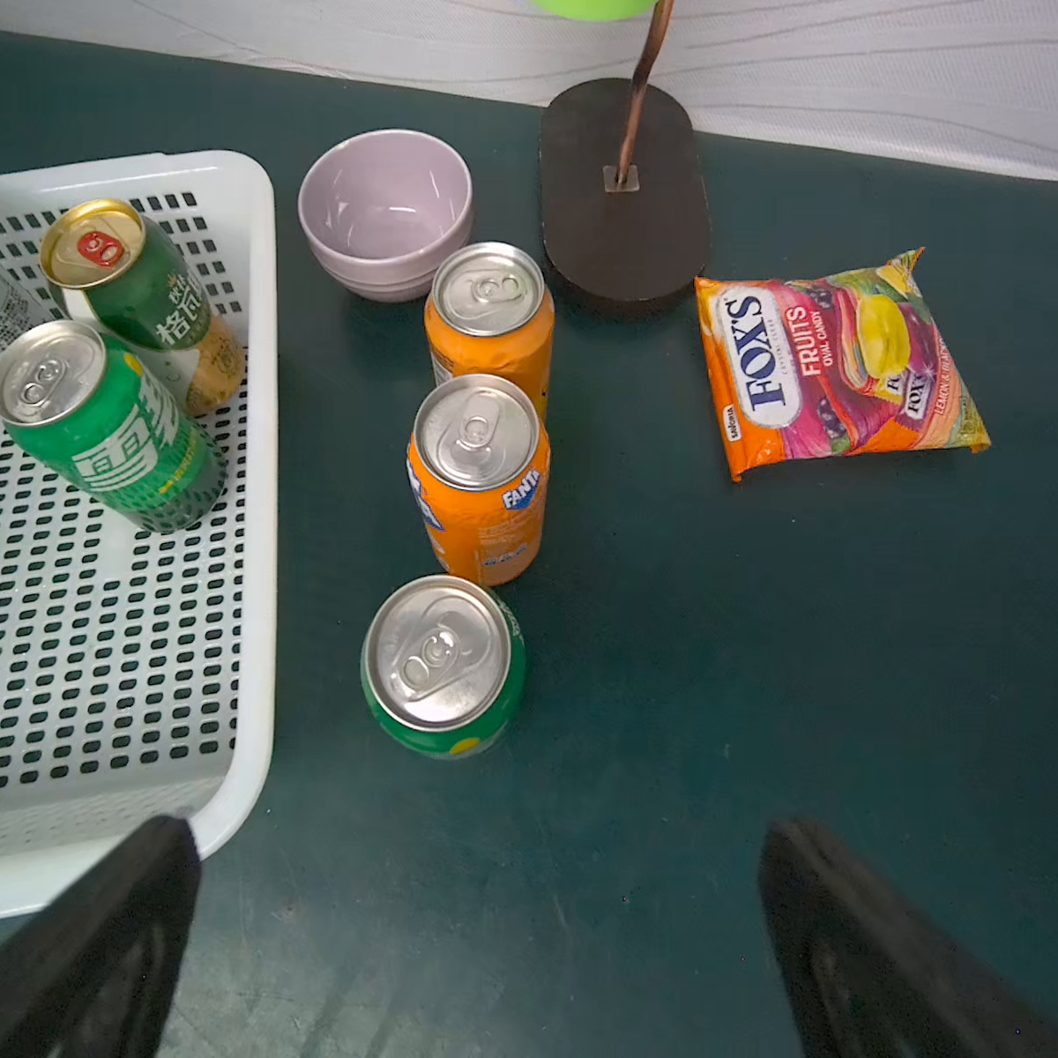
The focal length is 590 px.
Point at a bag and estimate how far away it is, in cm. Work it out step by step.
Pixel: (838, 356)
Edge pixels: (712, 384), (949, 350)
Apparent size = √((949 − 712)² + (384 − 350)²) = 239 px
Actual size ≈ 15.0 cm
Distance = focal length × actual size ÷ apparent size = 590 × 15.0 ÷ 239 = 37.0 cm
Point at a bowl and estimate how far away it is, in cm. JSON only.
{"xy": [381, 212], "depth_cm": 45.0}
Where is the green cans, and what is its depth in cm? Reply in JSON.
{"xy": [117, 438], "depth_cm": 29.0}
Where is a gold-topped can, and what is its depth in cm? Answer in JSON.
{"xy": [154, 313], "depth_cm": 32.5}
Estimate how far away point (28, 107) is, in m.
0.557
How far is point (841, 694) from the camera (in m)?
0.331
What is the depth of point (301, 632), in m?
0.354
